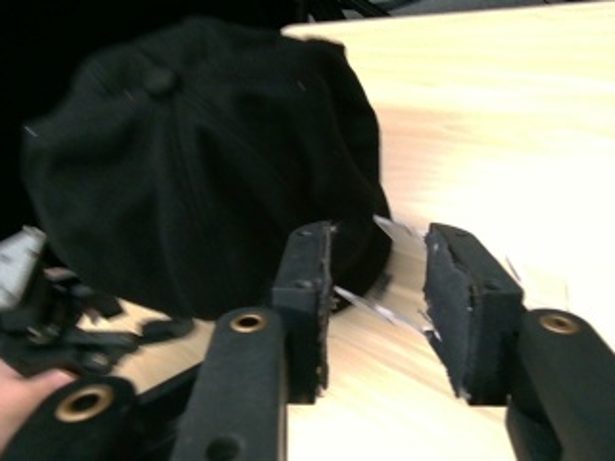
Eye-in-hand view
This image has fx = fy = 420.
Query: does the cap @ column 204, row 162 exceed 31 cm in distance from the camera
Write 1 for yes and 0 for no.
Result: 0
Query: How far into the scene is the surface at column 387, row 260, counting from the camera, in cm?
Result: 34.4
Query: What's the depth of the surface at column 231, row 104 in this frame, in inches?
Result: 7.9
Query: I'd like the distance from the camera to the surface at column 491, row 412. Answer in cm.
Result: 28.0
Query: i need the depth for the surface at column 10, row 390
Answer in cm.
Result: 29.9
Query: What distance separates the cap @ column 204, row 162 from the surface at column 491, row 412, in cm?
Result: 24.9
